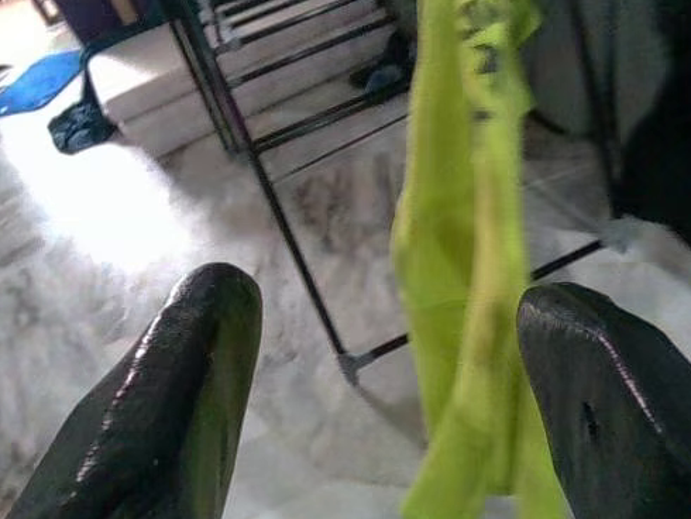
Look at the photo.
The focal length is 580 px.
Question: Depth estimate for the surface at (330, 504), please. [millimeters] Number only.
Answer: 762

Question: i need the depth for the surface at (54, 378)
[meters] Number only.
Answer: 1.044

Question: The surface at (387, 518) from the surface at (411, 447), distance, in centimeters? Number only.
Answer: 10.5

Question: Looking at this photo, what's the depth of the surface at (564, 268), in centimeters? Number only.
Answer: 97.0

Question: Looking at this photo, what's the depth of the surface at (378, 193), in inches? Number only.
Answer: 47.4

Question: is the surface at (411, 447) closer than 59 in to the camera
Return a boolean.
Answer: true

